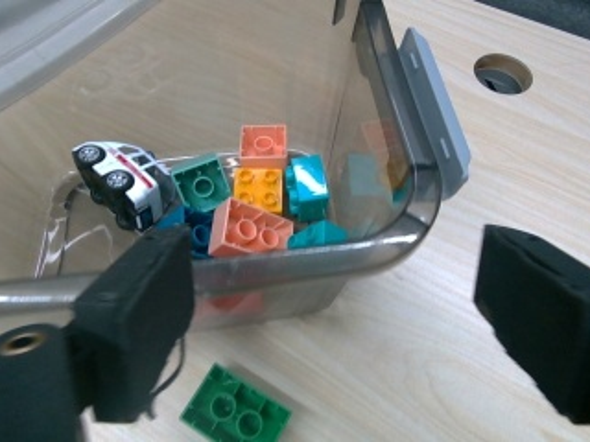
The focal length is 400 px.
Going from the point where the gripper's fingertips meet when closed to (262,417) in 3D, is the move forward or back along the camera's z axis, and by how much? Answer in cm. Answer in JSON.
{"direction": "forward", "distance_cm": 9.3}

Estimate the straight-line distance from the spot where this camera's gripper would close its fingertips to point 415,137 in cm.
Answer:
6.3

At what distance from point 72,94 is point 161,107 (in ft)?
0.25

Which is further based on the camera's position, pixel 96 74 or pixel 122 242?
pixel 96 74

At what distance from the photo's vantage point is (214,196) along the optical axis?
0.27 metres

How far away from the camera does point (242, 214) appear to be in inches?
9.75

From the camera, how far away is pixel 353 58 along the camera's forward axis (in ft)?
0.66

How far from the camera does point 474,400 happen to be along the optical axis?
0.733 ft

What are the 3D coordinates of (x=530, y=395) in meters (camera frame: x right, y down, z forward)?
(0.134, 0.099, 0.224)

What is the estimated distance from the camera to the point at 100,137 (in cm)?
30.9

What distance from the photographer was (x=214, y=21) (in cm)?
37.1

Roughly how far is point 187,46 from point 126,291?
1.110 feet

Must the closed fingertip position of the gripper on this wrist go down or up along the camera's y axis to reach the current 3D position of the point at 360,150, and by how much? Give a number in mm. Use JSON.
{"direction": "up", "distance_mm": 44}

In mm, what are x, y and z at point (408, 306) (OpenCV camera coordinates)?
(71, 53, 248)

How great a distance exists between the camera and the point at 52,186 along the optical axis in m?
0.29

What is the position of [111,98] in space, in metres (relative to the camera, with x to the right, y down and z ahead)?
(-0.150, -0.100, 0.328)

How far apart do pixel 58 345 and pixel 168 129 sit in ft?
0.89

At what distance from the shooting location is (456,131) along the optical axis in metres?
0.17

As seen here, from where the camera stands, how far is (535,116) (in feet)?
1.05

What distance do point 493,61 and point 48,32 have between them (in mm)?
398

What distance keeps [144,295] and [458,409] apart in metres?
0.21

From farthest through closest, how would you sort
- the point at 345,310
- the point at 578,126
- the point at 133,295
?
1. the point at 578,126
2. the point at 345,310
3. the point at 133,295

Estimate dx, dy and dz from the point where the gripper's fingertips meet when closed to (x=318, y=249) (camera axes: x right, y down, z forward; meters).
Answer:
(-0.003, 0.000, 0.014)

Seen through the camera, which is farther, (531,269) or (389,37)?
(389,37)

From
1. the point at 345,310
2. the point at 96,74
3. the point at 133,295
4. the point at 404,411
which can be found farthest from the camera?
the point at 96,74

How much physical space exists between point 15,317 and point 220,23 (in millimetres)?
328

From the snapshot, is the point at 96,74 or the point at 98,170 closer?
the point at 98,170
